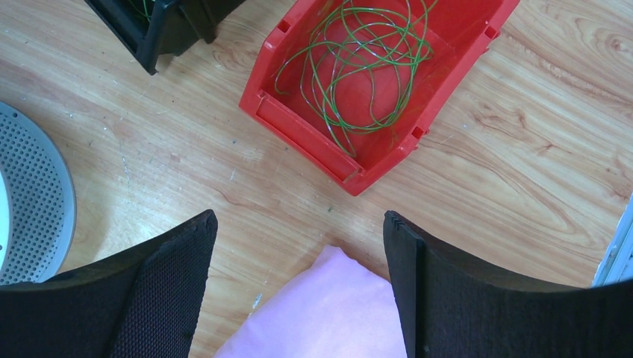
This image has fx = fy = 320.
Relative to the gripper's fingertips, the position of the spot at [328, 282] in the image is lower.
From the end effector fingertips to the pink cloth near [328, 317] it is 14.2 centimeters.
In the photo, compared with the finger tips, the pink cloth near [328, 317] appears lower.
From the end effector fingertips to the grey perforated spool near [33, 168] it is 24.9 centimeters.
